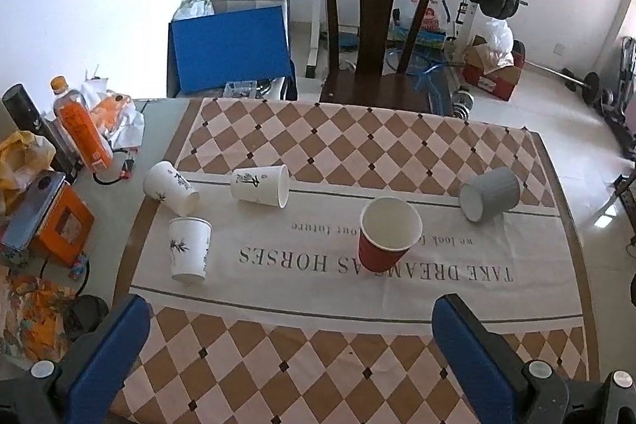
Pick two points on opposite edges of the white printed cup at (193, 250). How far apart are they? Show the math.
True span: about 5.9 cm
Endpoints: (170, 250), (208, 250)
Span in the image = 208 - 170 = 38 px
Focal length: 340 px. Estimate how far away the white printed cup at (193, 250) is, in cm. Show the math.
Distance = focal length * true span / span in the image = 340 * 5.9 / 38 = 52.8 cm
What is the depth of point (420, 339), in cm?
47.2
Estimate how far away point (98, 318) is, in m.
0.46
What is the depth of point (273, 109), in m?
0.78
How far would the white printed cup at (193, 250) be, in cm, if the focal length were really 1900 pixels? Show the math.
Distance = focal length * true span / span in the image = 1900 * 5.9 / 38 = 295.0 cm
